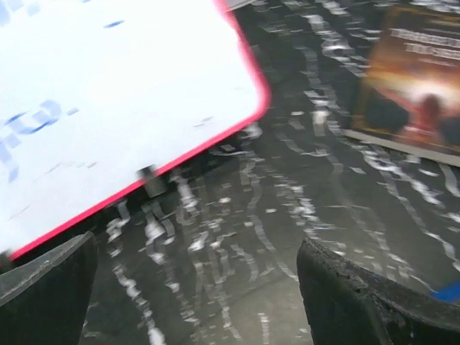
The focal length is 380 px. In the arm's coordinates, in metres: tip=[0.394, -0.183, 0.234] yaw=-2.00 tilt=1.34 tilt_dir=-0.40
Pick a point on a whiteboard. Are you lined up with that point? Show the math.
Whiteboard: pixel (24, 92)
Spot straight below the gripper: (220, 322)
Error right in the image ≈ -0.166 m
Error up in the image ≈ 0.183 m
Image right, in the arm's axes = (cos(yaw), sin(yaw)) = (cos(-2.00), sin(-2.00)) = (-0.416, -0.909)
Image up, in the arm's axes = (-sin(yaw), cos(yaw)) = (0.909, -0.416)
Move = error right · image right + error up · image up = -0.166 · (-0.416, -0.909) + 0.183 · (0.909, -0.416) = (0.235, 0.075) m
Goal = tip + move = (0.394, -0.183) + (0.235, 0.075) = (0.629, -0.108) m
Length of the move = √(0.235² + 0.075²) = 0.247 m
Lined up (within 0.02 m)? 0.247 ≥ 0.02, so no
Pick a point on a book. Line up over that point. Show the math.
Book: pixel (437, 95)
Spot straight below the gripper: (220, 322)
Error right in the image ≈ 0.243 m
Error up in the image ≈ 0.231 m
Image right, in the arm's axes = (cos(yaw), sin(yaw)) = (cos(-2.00), sin(-2.00)) = (-0.416, -0.909)
Image up, in the arm's axes = (-sin(yaw), cos(yaw)) = (0.909, -0.416)
Move = error right · image right + error up · image up = 0.243 · (-0.416, -0.909) + 0.231 · (0.909, -0.416) = (0.109, -0.317) m
Goal = tip + move = (0.394, -0.183) + (0.109, -0.317) = (0.503, -0.500) m
Length of the move = √(0.109² + (-0.317)²) = 0.335 m
Lined up before moving (within 0.02 m)? 0.335 ≥ 0.02, so no
